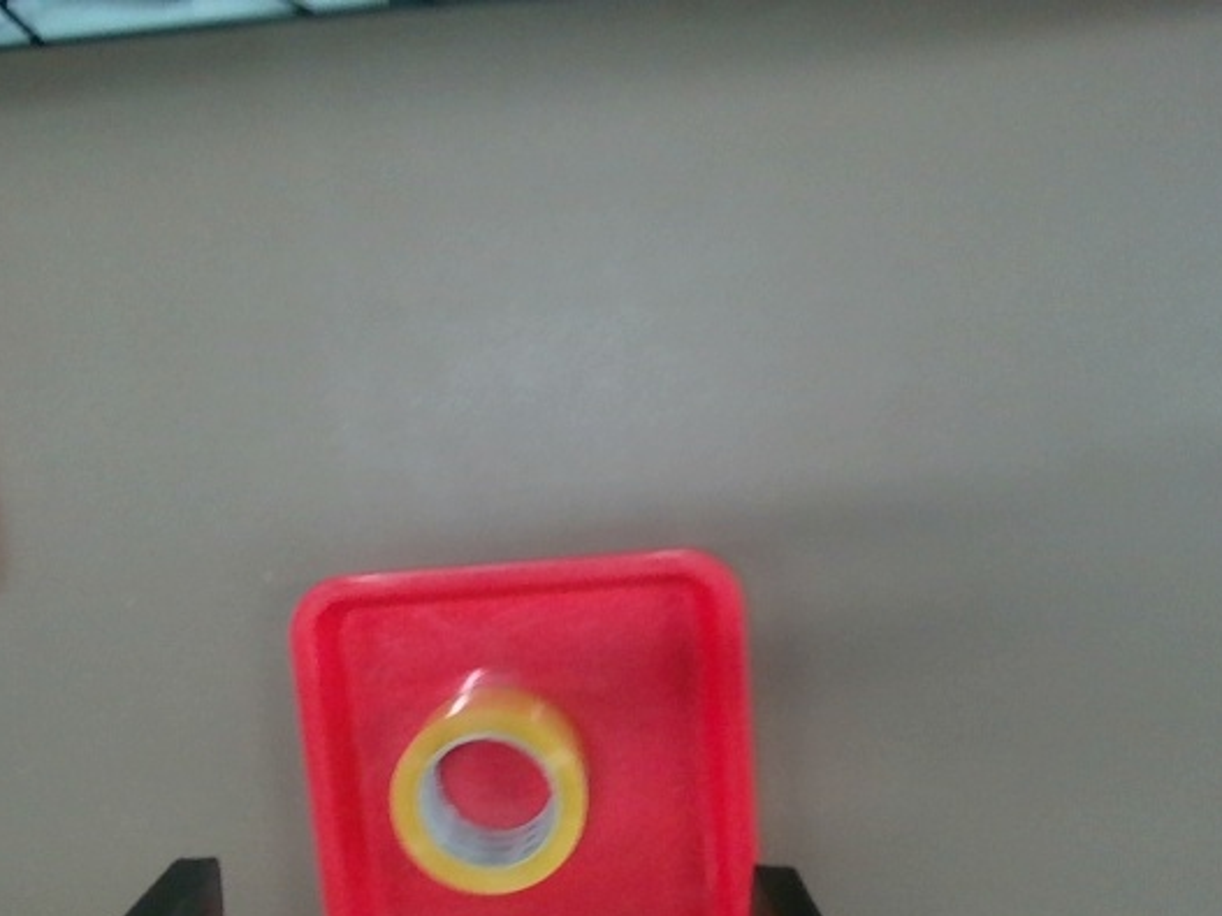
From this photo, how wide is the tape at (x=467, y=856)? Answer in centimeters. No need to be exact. 11 cm
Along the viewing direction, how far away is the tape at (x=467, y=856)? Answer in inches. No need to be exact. 21 in
